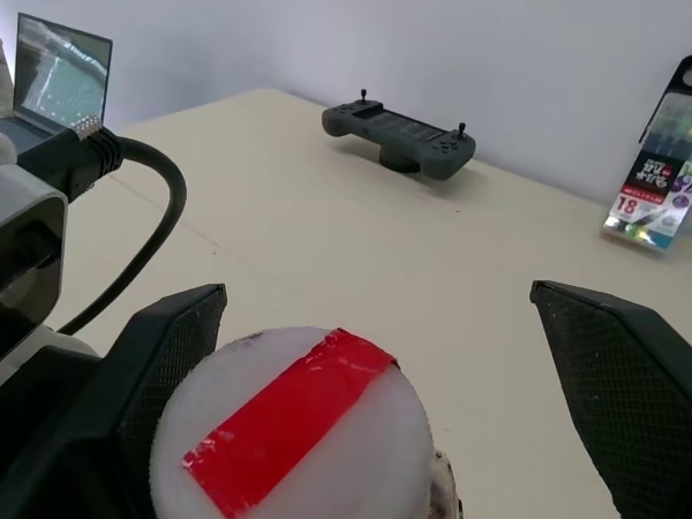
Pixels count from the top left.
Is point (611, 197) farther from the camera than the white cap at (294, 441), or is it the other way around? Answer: point (611, 197)
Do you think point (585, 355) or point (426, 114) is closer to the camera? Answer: point (585, 355)
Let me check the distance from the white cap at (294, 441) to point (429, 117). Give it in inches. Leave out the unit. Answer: 26.3
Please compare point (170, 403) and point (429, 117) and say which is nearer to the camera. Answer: point (170, 403)
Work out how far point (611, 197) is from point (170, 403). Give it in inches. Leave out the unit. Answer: 24.3
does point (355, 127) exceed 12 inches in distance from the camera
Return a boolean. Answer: True
